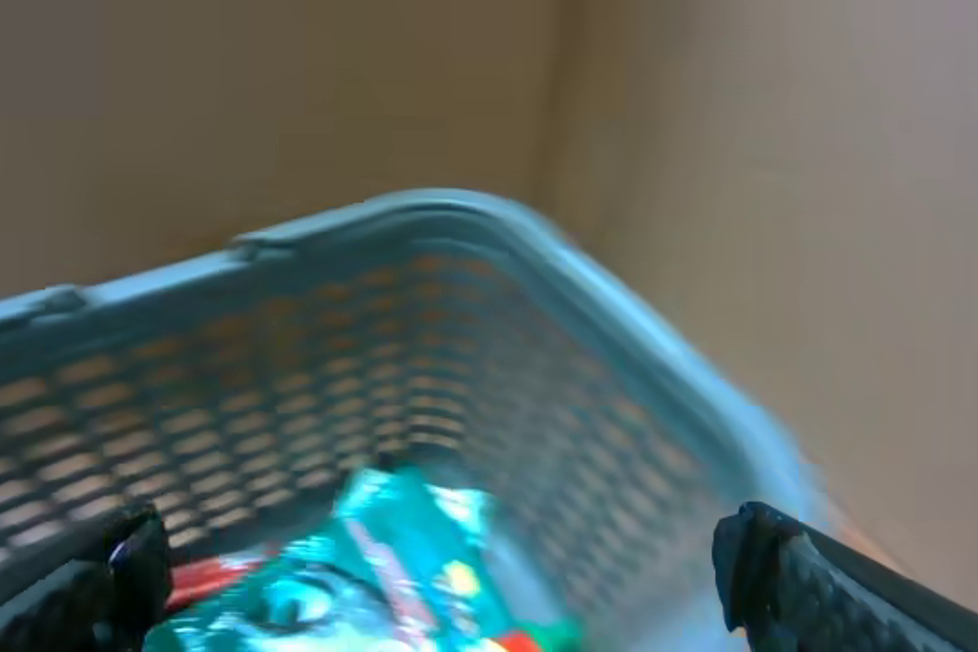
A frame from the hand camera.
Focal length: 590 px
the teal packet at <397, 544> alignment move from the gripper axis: 4.2 cm to the left, 27.3 cm down
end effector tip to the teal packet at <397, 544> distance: 37.9 cm
